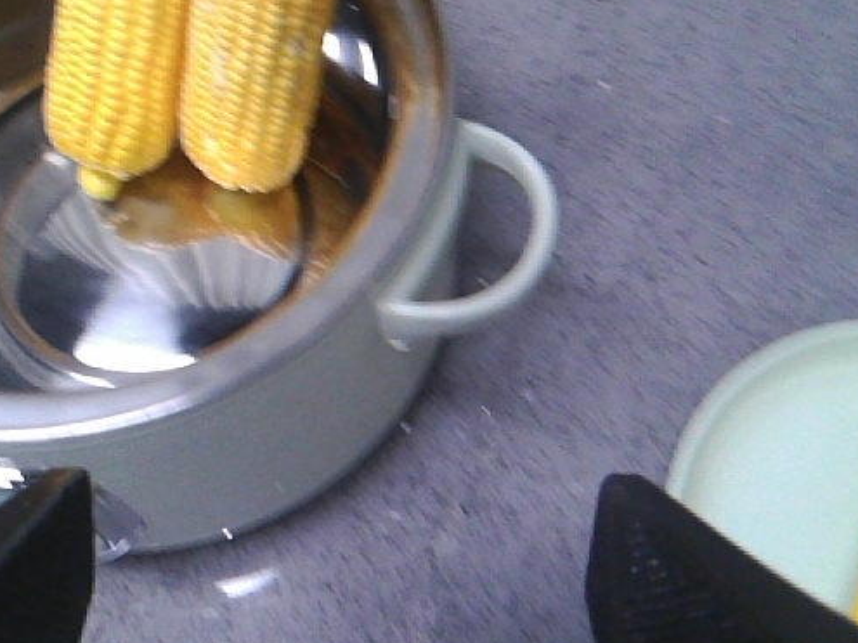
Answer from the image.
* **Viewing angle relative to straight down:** 27 deg
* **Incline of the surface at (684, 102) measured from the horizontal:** 0 deg
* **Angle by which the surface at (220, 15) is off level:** 63 deg
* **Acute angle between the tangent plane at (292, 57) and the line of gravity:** 13 deg
